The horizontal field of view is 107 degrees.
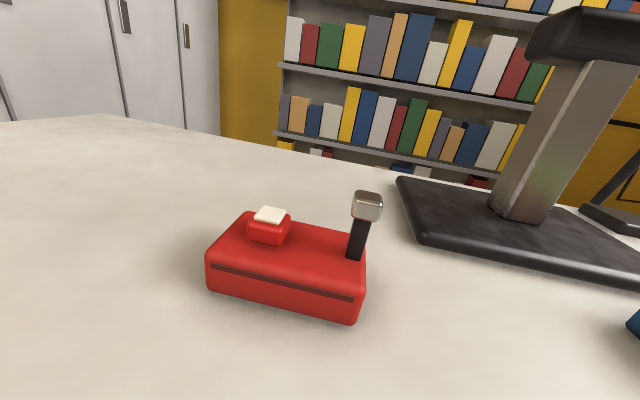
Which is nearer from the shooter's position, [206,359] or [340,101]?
[206,359]

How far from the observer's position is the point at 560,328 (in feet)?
0.865

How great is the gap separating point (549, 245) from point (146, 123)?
3.389 feet

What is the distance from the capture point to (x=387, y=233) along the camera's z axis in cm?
38.7

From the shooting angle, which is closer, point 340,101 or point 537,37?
point 537,37

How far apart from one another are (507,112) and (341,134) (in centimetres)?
102.3

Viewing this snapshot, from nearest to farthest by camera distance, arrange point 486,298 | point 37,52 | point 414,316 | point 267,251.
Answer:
point 267,251 → point 414,316 → point 486,298 → point 37,52

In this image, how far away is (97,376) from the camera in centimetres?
16.1

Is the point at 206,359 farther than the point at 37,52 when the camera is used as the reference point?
No

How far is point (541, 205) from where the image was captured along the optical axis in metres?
0.409

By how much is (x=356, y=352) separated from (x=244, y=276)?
116 mm

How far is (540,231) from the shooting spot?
0.416 metres

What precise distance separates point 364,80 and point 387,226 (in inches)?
48.14

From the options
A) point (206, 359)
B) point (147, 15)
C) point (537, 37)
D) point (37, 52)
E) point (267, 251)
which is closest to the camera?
point (206, 359)

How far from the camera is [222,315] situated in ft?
0.703

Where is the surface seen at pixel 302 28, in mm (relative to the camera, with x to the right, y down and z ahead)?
(-99, -967, 1354)

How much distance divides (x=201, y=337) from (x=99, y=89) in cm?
126.6

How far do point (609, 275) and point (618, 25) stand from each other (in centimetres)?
32.7

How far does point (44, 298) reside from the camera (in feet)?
0.665

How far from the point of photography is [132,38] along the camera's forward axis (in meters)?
1.076

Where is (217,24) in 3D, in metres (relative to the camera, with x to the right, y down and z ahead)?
(-0.696, -1.192, 1.630)

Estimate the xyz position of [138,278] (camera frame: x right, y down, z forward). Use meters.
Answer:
(-0.178, 0.077, 0.235)

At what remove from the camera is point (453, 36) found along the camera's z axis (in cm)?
124.8
